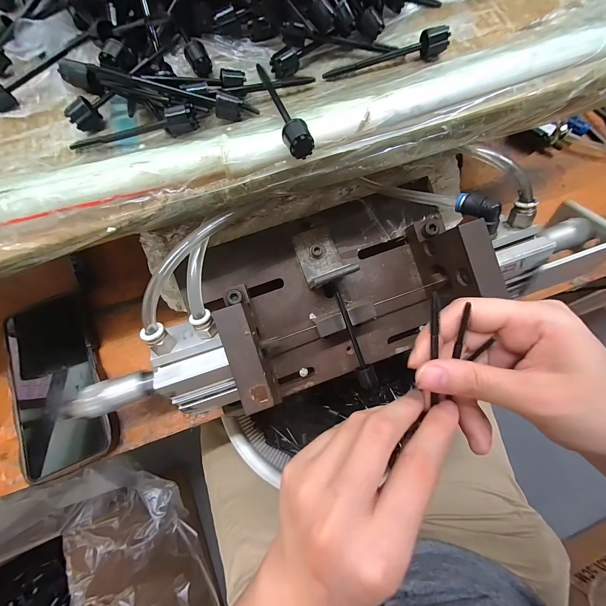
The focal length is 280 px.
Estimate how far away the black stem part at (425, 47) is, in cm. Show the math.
Edge pixels: (324, 79), (448, 25)
Actual span ≈ 9.3 cm
Span in pixels = √((448 − 324)² + (79 − 25)²) = 135 px
Distance = focal length × actual span ÷ span in pixels = 280 × 9.3 ÷ 135 = 19.3 cm
